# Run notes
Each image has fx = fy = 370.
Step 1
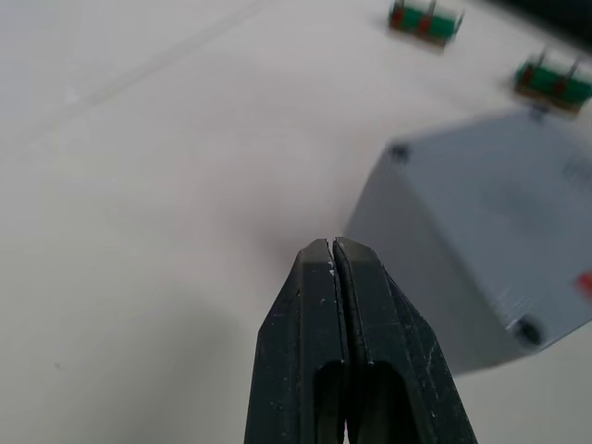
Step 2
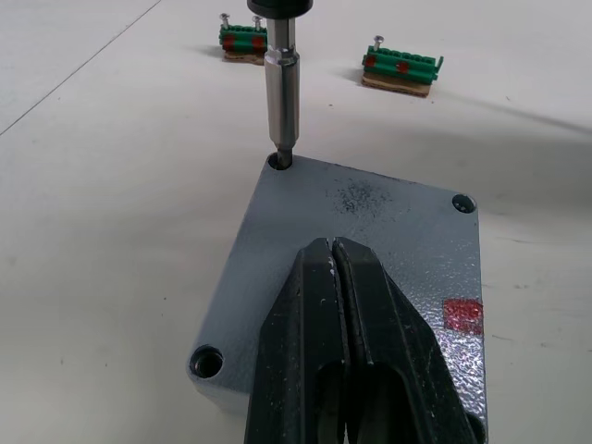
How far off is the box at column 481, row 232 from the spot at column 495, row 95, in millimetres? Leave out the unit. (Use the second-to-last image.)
194
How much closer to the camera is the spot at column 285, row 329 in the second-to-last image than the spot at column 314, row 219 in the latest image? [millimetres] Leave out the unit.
46
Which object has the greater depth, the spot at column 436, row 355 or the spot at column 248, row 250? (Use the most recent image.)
spot at column 248, row 250
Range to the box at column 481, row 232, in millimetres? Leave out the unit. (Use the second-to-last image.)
106
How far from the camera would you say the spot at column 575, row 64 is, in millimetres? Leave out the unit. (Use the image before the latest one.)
258
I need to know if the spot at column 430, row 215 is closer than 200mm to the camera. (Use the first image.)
yes
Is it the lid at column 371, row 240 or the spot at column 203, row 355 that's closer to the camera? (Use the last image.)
spot at column 203, row 355
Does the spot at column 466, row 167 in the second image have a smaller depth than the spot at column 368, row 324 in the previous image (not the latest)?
no
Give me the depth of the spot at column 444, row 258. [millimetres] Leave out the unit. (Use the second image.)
105
